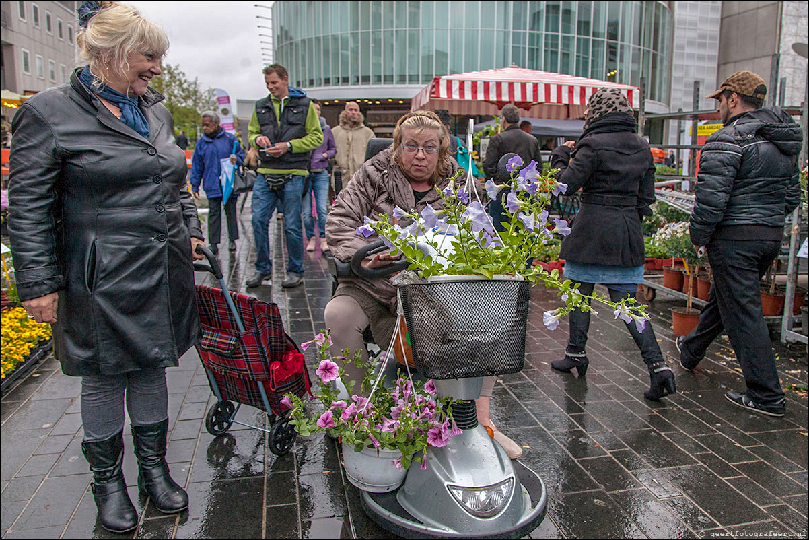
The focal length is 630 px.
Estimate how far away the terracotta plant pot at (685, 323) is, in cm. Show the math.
Edge pixels: (671, 313), (700, 313)
Physical span ≈ 25.9 cm
Apparent span = 700 - 671 = 29 px
Distance = focal length * physical span / apparent span = 630 * 25.9 / 29 = 562.7 cm
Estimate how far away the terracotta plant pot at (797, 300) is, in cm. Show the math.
Edge pixels: (774, 294), (806, 294)
Physical span ≈ 29.4 cm
Apparent span = 806 - 774 = 32 px
Distance = focal length * physical span / apparent span = 630 * 29.4 / 32 = 578.8 cm
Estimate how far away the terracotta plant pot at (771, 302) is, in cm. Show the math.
Edge pixels: (772, 293), (772, 316)
Physical span ≈ 21.6 cm
Apparent span = 316 - 293 = 23 px
Distance = focal length * physical span / apparent span = 630 * 21.6 / 23 = 591.7 cm
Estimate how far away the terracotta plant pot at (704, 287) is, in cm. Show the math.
Edge pixels: (703, 274), (703, 300)
Physical span ≈ 27.0 cm
Apparent span = 300 - 274 = 26 px
Distance = focal length * physical span / apparent span = 630 * 27.0 / 26 = 654.2 cm
